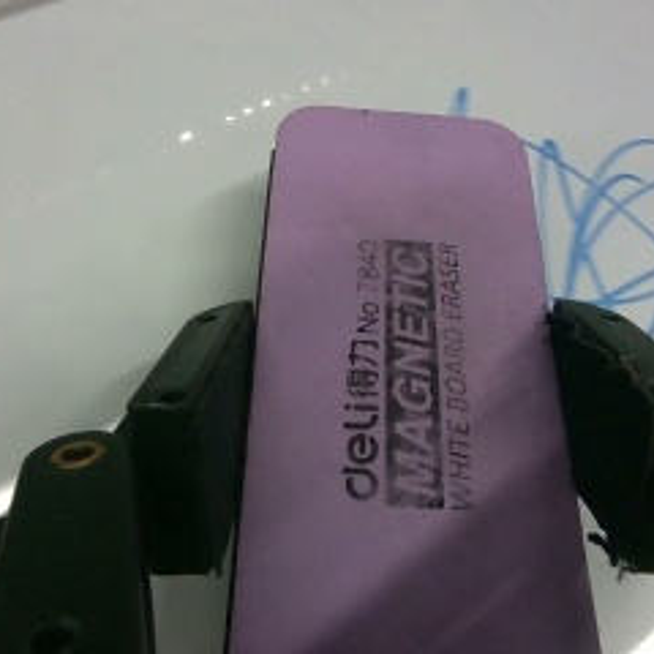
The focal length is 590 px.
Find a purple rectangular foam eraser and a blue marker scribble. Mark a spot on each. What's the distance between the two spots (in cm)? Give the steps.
Purple rectangular foam eraser: at (412, 535), depth ≈ 7.7 cm
Blue marker scribble: at (636, 211), depth ≈ 15.2 cm
Gap in the image plane ≈ 8.7 cm
Depth gap = 15.2 - 7.7 = 7.5 cm
Total distance = sqrt(gap in the image plane^2 + depth gap^2) = sqrt(8.7^2 + 7.5^2) = 11.5 cm
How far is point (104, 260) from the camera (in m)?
0.13
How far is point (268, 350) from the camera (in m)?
0.09
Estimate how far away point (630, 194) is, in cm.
15.4
